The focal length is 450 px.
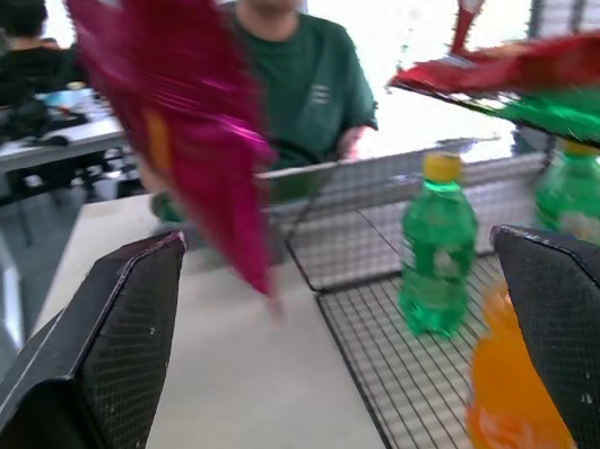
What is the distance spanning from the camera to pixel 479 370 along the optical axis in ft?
0.820

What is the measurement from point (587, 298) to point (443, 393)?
0.288 meters

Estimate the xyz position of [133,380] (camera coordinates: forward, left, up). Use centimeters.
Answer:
(7.0, 2.6, -2.5)

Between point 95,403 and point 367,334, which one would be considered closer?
point 95,403

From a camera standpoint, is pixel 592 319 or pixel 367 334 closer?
pixel 592 319

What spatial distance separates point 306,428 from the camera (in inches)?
12.28

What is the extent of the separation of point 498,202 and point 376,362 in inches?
12.83

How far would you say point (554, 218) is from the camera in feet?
1.197

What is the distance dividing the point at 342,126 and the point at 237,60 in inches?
32.19

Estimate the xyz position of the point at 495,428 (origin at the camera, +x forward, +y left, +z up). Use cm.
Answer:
(24.4, -10.8, -11.2)

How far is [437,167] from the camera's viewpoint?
12.97 inches

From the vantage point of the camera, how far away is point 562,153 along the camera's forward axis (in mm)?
365

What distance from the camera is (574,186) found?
35.4 centimetres

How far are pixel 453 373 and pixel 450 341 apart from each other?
36 mm

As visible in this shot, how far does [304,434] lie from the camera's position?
12.07 inches

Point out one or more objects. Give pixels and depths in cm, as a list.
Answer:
- green shirt (306, 87): 85.9 cm
- green bottle (436, 257): 33.9 cm

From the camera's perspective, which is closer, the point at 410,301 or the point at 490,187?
the point at 410,301

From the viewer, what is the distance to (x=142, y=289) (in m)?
0.076
